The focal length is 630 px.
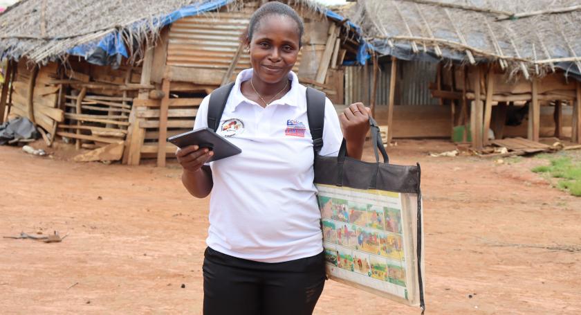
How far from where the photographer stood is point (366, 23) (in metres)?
17.1

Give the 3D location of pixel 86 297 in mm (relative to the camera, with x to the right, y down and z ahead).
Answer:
(-1465, 1005, 4562)

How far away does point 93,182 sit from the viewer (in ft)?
35.0

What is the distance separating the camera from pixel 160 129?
1250 centimetres

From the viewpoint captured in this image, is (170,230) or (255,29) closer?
(255,29)

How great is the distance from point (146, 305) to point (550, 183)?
28.8ft

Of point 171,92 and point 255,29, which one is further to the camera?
point 171,92

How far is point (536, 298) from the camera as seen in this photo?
15.8 feet

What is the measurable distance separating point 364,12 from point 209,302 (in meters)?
16.1

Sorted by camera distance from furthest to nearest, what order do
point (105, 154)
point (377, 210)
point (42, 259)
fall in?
1. point (105, 154)
2. point (42, 259)
3. point (377, 210)

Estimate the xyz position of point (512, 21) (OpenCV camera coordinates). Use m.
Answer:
(6.27, -3.82, 17.89)

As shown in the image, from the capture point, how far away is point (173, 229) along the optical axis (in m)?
7.21

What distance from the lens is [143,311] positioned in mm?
4281

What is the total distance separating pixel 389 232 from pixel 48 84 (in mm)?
14759

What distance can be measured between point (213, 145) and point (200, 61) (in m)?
10.7

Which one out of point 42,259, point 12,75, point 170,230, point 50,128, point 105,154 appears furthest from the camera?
point 12,75

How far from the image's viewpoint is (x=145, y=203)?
8.90 m

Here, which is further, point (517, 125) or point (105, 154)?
point (517, 125)

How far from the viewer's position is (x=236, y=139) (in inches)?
82.3

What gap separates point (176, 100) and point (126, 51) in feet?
4.30

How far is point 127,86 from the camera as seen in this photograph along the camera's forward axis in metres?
12.5

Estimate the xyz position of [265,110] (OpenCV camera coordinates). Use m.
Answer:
(-0.09, -0.16, 2.14)

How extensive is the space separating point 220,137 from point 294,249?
1.47 ft
